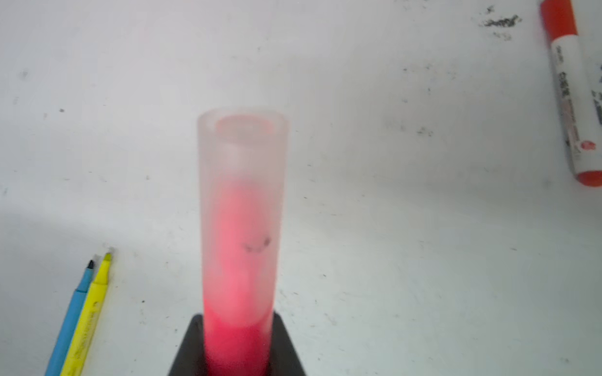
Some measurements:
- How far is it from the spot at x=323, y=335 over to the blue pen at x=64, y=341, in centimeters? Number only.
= 22
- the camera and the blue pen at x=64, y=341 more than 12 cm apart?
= yes
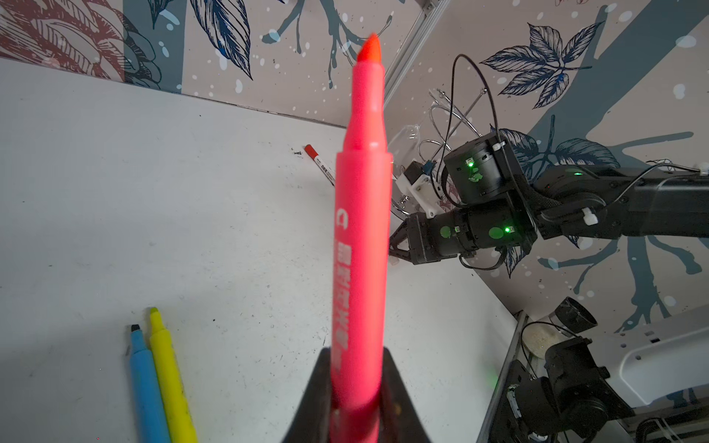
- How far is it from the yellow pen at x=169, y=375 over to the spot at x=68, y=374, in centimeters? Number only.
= 6
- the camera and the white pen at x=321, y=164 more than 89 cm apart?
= no
